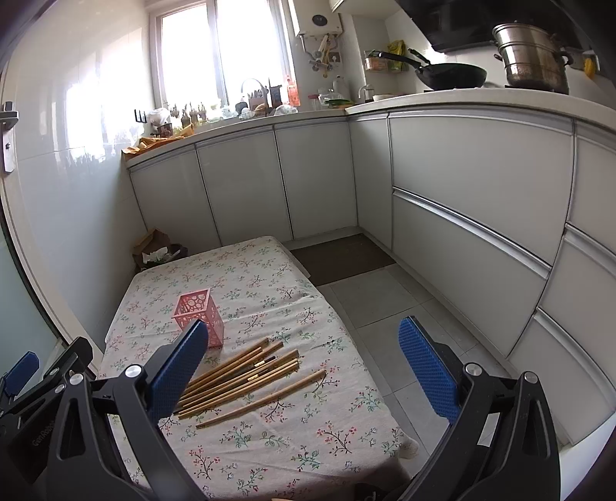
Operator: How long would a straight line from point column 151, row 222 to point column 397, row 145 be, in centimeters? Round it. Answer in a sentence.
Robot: The distance of point column 151, row 222 from point column 397, row 145 is about 124 cm.
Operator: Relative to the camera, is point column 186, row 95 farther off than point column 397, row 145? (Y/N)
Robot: Y.
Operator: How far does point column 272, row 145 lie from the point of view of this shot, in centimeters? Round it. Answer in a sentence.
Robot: From the lens, point column 272, row 145 is about 108 cm away.
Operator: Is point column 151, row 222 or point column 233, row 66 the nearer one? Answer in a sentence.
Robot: Comparing how far point column 151, row 222 and point column 233, row 66 are from the camera, the nearer is point column 151, row 222.
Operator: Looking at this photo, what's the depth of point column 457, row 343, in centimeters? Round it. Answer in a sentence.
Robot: Point column 457, row 343 lies at roughly 65 cm from the camera.
